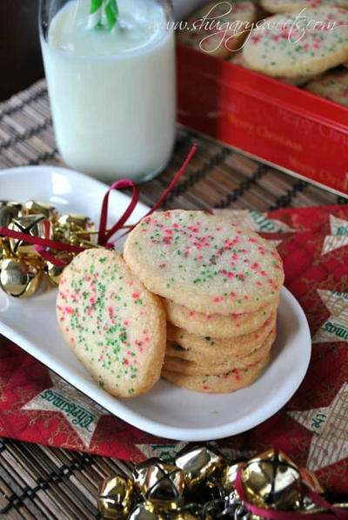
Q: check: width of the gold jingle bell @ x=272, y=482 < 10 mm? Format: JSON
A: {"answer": false}
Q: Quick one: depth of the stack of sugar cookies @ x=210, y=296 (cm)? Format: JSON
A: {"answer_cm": 42}
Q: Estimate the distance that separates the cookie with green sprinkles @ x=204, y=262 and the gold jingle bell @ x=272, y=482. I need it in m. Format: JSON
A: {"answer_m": 0.10}
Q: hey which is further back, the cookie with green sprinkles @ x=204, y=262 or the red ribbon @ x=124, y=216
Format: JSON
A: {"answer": "red ribbon"}
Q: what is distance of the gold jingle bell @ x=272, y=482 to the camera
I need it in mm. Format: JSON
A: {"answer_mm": 379}
